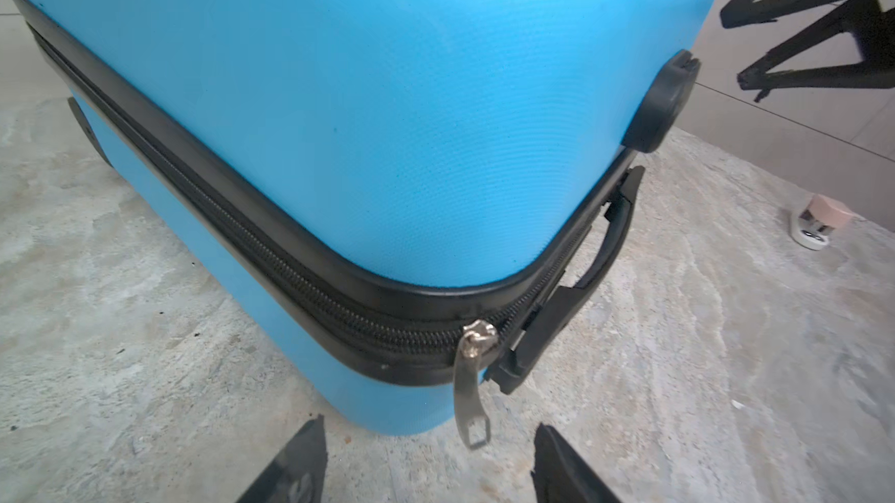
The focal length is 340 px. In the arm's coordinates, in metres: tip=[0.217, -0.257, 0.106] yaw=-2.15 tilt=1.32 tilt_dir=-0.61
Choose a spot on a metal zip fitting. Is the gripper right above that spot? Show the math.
Metal zip fitting: at (481, 336)
Where the gripper would land: below the picture
Error right in the picture ≈ 0.015 m
Error up in the picture ≈ 0.021 m
Picture right, in the arm's axes = (cos(yaw), sin(yaw)) = (cos(-2.15), sin(-2.15)) = (-0.547, -0.837)
Picture up, in the arm's axes = (-sin(yaw), cos(yaw)) = (0.837, -0.547)
Move = error right × picture right + error up × picture up = 0.015 × (-0.547, -0.837) + 0.021 × (0.837, -0.547) = (0.009, -0.024) m
Goal = tip + move = (0.217, -0.257) + (0.009, -0.024) = (0.226, -0.281) m
Distance to move = √(0.009² + (-0.024)²) = 0.026 m
Lined up (within 0.02 m)? 0.026 ≥ 0.02, so no
